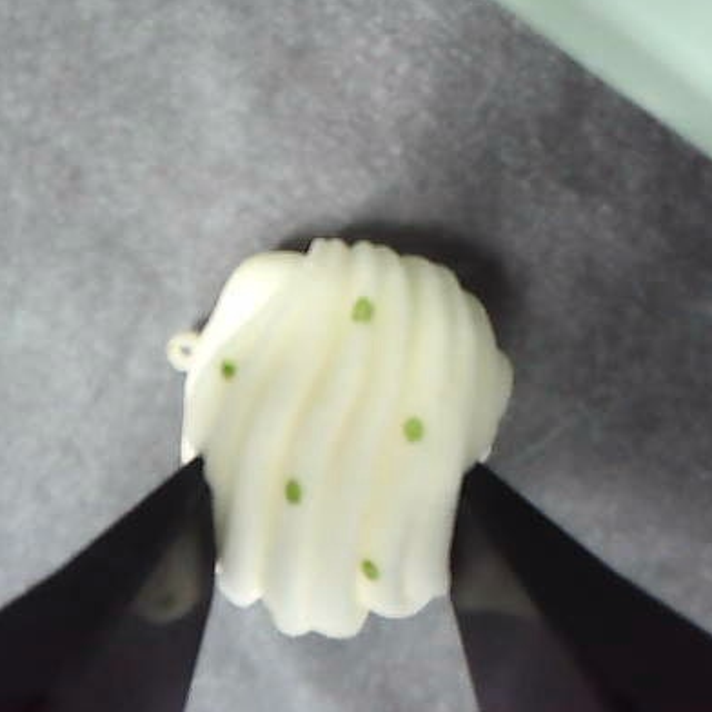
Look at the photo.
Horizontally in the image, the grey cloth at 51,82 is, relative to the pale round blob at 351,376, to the left.
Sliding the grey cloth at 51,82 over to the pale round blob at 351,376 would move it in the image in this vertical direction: down.
